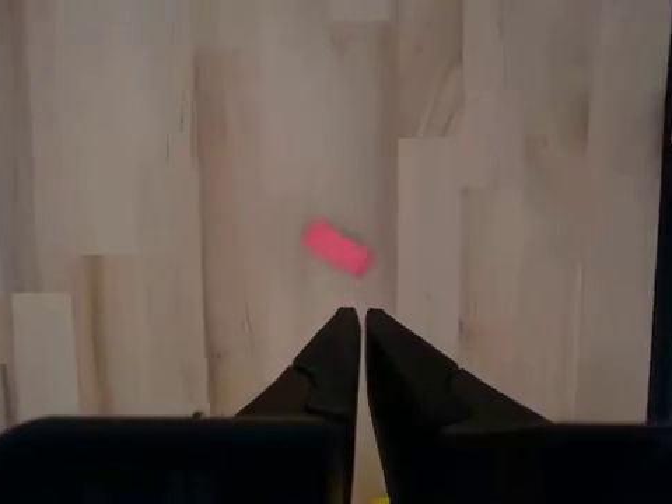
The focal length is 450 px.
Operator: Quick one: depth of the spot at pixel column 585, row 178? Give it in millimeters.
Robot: around 336 mm
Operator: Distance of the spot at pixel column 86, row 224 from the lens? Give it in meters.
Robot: around 0.309 m
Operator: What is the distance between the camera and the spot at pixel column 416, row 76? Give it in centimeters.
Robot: around 31.9 cm
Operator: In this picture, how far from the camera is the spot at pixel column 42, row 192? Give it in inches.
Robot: around 12.0 in
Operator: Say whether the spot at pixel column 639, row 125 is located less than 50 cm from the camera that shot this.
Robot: yes
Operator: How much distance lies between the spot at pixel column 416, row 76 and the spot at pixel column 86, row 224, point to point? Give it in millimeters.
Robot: around 252 mm
